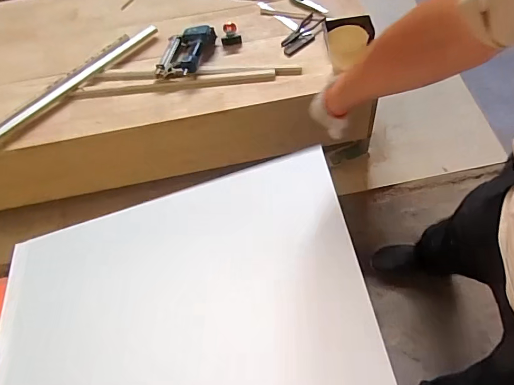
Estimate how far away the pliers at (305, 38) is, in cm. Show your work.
Edges: (323, 16), (285, 56)
Actual span across the line of sight ≈ 19.9 cm
Apparent span = √((323 − 285)² + (56 − 16)²) = 55 px
Focal length ≈ 390 px
Depth = focal length × actual span ÷ apparent span = 390 × 19.9 ÷ 55 = 141.1 cm
